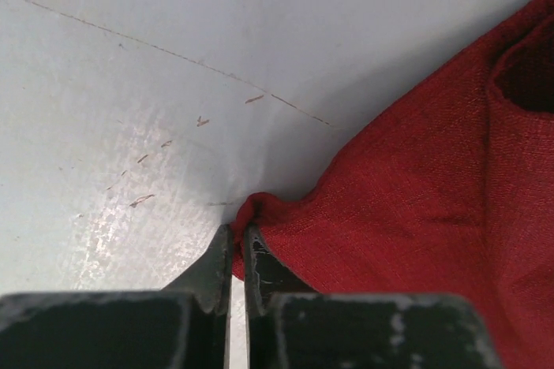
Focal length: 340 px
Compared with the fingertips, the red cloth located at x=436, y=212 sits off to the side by 8 centimeters to the right.
